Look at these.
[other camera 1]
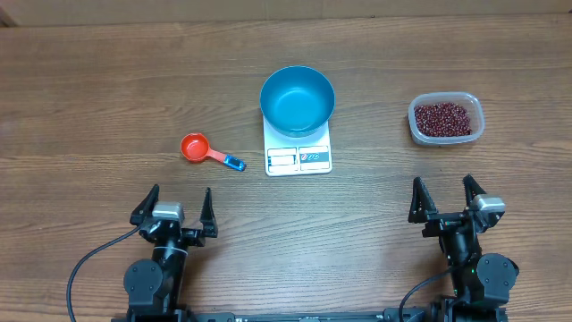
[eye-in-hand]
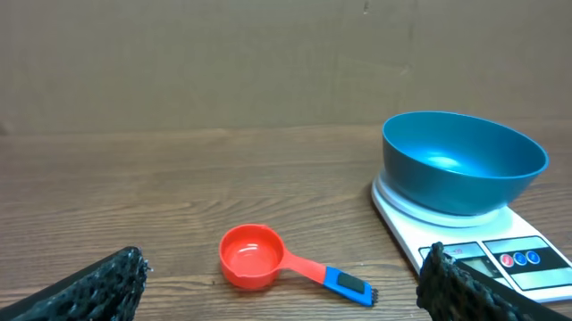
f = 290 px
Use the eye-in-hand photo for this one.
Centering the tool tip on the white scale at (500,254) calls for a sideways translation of 216 millimetres right.
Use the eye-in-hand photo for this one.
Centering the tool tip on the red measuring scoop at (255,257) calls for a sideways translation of 32 millimetres left.
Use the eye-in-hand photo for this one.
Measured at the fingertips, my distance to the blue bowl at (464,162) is 383 millimetres.
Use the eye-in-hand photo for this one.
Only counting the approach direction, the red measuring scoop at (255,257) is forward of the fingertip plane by 151 millimetres.
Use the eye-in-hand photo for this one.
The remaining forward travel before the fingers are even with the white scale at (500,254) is 149 millimetres.
